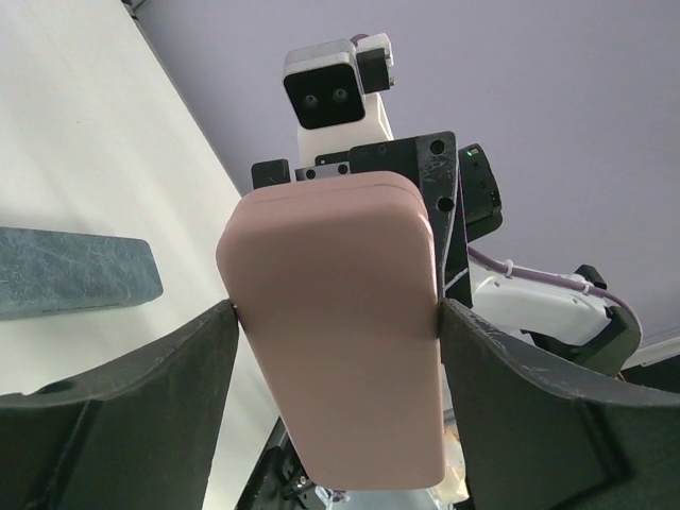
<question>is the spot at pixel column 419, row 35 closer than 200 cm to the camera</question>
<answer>yes</answer>
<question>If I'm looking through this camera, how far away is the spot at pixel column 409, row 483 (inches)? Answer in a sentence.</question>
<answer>In this image, the depth of the spot at pixel column 409, row 483 is roughly 7.6 in.</answer>
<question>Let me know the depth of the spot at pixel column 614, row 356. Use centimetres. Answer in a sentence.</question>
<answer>The distance between the lens and the spot at pixel column 614, row 356 is 41.9 cm.</answer>
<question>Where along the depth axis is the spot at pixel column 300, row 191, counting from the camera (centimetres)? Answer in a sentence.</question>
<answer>Relative to the camera, the spot at pixel column 300, row 191 sits at a depth of 13.6 cm.</answer>
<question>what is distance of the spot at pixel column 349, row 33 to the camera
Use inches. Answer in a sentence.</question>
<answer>The z-distance from the camera to the spot at pixel column 349, row 33 is 28.4 in.</answer>
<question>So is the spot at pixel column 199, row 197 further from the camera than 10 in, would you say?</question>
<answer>yes</answer>
